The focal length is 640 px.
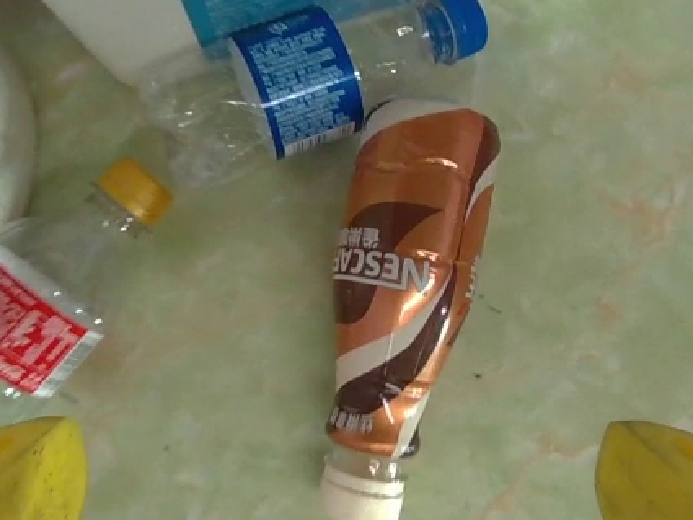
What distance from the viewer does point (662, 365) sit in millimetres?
286

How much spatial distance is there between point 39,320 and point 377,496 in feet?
0.46

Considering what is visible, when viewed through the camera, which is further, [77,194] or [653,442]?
[77,194]

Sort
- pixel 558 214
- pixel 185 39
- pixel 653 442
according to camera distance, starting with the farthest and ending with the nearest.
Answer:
pixel 558 214
pixel 185 39
pixel 653 442

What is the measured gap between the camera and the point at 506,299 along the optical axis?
0.959ft

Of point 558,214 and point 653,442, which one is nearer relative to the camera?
point 653,442

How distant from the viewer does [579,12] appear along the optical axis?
1.063 feet

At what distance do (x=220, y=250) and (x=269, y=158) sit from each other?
5.0 centimetres

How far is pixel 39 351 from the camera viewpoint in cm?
23.7

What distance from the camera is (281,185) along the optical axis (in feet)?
1.00

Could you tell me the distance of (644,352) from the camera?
287 millimetres

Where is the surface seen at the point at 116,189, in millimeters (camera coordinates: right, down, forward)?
(-94, -29, 259)

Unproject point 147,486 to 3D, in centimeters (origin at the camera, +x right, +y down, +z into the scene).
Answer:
(-8.4, 9.5, 27.5)

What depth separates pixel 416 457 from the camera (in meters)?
0.28

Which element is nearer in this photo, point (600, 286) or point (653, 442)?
point (653, 442)

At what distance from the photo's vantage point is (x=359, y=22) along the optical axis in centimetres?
27.1

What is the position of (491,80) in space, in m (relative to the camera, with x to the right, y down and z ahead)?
(0.072, -0.090, 0.315)

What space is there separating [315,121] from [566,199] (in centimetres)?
12.6

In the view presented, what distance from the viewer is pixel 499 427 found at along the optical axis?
28.1cm

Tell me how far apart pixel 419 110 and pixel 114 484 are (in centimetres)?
20.0

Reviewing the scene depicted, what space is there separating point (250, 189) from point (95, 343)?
0.320ft

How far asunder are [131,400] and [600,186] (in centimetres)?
23.6

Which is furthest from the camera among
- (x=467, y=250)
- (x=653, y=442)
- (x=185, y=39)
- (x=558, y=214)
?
(x=558, y=214)
